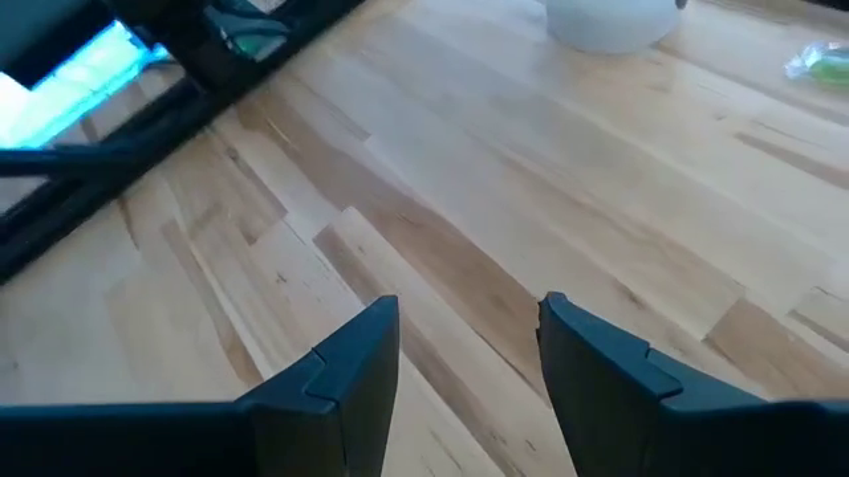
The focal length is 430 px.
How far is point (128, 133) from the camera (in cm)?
45.6
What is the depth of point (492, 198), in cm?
32.6
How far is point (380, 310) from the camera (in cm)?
9.2
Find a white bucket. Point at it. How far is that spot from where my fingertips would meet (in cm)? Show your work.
Where the fingertips would meet: pixel (474, 312), depth ≈ 10.9 cm
White bucket: pixel (600, 25), depth ≈ 34.1 cm
Ahead = object depth - fingertip depth = 34.1 - 10.9 = 23.2 cm
Right of the fingertips ≈ 12.3 cm
Down from the fingertips ≈ -18.9 cm
Total distance = sqrt(ahead^2 + right^2 + down^2) = sqrt(23.2^2 + 12.3^2 + (-18.9)^2) = 32.4 cm
